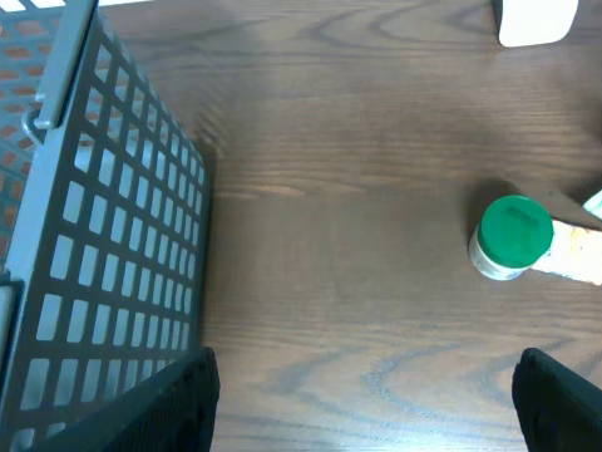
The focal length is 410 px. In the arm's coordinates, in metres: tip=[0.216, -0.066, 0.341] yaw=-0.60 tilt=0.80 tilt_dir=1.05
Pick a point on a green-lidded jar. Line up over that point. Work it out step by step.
Green-lidded jar: pixel (512, 239)
Where the gripper would land: (388, 372)
Gap right in the picture ≈ 0.115 m
Gap up in the picture ≈ 0.114 m
Picture right, in the arm's axes = (cos(yaw), sin(yaw)) = (cos(-0.60), sin(-0.60)) = (0.825, -0.565)
Picture up, in the arm's axes = (-sin(yaw), cos(yaw)) = (0.565, 0.825)
Move = gap right × picture right + gap up × picture up = 0.115 × (0.825, -0.565) + 0.114 × (0.565, 0.825) = (0.159, 0.029) m
New position = tip + move = (0.216, -0.066) + (0.159, 0.029) = (0.375, -0.037) m
Distance to move = √(0.159² + 0.029²) = 0.162 m
Lined up before moving (within 0.02 m)? 0.162 ≥ 0.02, so no
